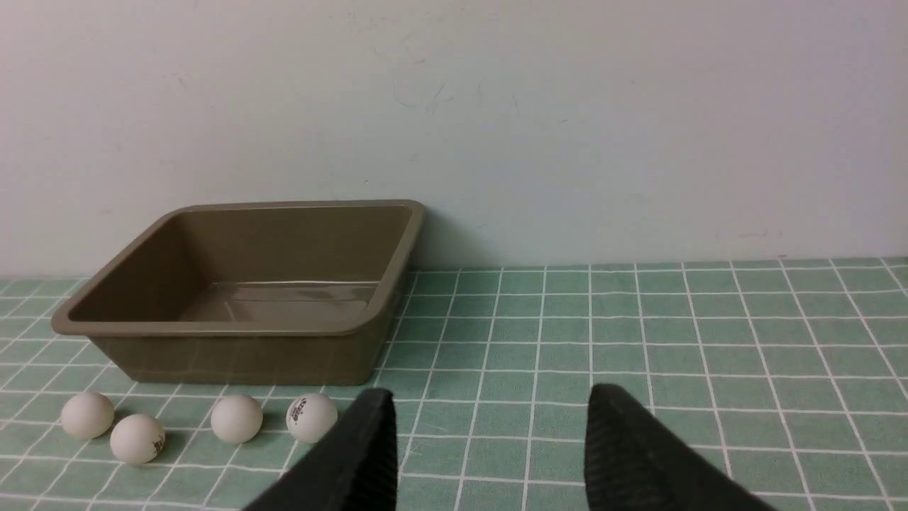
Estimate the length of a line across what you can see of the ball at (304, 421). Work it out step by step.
Physical size ≈ 4.0 cm
Edges: (292, 435), (328, 398)
Size in pixels = √((328 - 292)² + (435 - 398)²) = 52 px
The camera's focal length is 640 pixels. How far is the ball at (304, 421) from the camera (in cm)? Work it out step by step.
Depth = focal length · physical size / size in pixels = 640 · 4.0 / 52 = 49.2 cm
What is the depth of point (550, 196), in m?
0.68
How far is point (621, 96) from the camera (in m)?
0.60
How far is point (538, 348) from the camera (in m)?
0.61
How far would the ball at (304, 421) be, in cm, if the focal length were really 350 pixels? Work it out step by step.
Depth = focal length · physical size / size in pixels = 350 · 4.0 / 52 = 26.9 cm
